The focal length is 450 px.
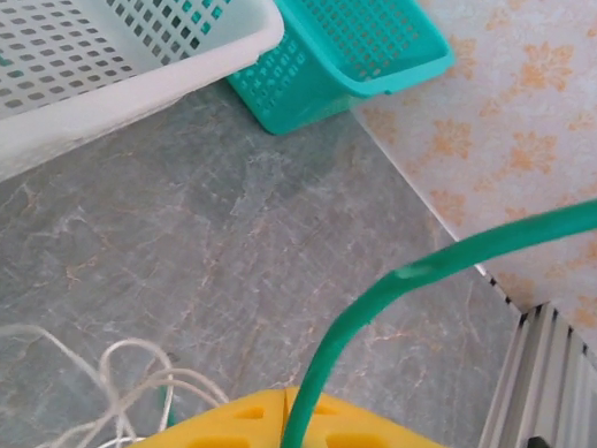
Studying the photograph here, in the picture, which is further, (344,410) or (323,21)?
(323,21)

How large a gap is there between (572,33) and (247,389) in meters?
0.466

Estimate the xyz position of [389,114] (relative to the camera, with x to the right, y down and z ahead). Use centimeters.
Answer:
(11.7, -14.2, 59.9)

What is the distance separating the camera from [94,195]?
0.929 ft

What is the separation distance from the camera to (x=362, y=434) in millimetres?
71

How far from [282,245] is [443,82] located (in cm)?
32.4

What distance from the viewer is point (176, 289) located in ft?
0.935

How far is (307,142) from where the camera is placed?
17.65 inches

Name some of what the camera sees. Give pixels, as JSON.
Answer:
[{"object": "green cable", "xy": [410, 274]}]

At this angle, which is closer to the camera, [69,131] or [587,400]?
[69,131]

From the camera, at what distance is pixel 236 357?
0.286 meters

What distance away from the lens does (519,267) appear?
59.3 cm

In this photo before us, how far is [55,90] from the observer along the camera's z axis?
0.296m

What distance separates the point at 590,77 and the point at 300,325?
39.9 centimetres

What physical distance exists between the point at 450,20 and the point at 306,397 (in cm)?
54.8

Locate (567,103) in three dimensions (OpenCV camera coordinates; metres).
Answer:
(0.286, -0.128, 0.496)

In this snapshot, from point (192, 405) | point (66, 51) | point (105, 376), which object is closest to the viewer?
point (105, 376)

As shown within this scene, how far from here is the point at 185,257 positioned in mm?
301
